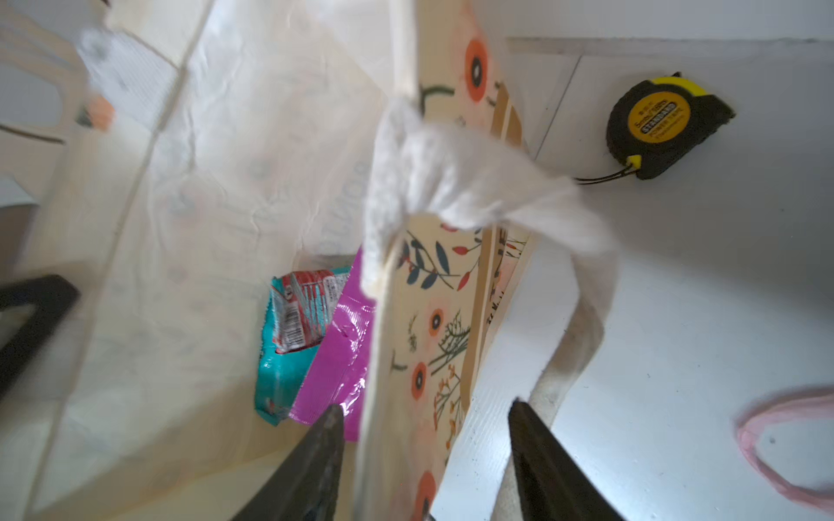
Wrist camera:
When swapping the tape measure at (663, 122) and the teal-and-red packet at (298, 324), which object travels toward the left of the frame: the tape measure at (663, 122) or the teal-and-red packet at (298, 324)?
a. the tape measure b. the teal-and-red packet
a
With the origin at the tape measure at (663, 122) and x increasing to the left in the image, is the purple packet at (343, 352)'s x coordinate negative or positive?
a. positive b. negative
a
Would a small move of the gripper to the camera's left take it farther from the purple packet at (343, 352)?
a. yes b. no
b
